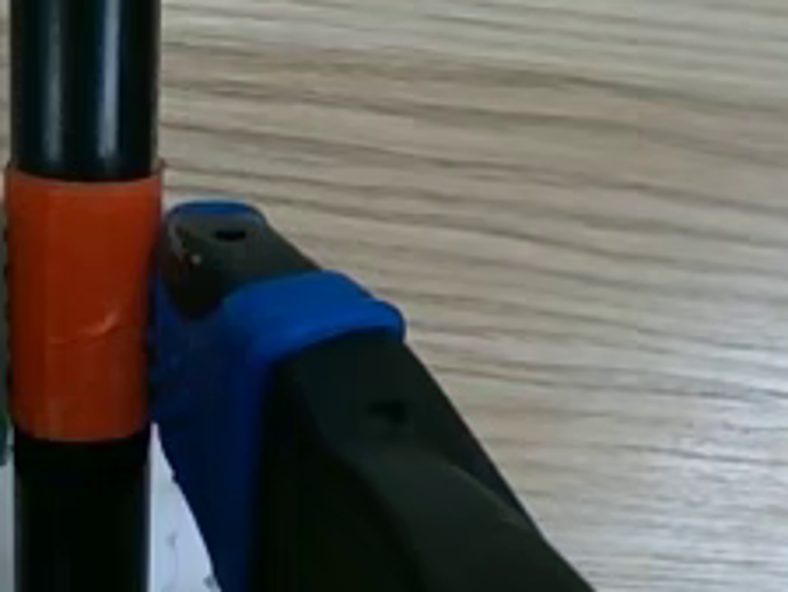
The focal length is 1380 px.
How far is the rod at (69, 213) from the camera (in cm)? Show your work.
Physical span ≈ 1.3 cm
Endpoints: (5, 213), (159, 213)
Span in the image = 159 − 5 = 154 px
Depth = focal length × physical span ÷ span in the image = 1380 × 1.3 ÷ 154 = 11.6 cm
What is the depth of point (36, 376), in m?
0.119
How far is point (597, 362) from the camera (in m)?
0.255
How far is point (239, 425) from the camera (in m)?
0.099
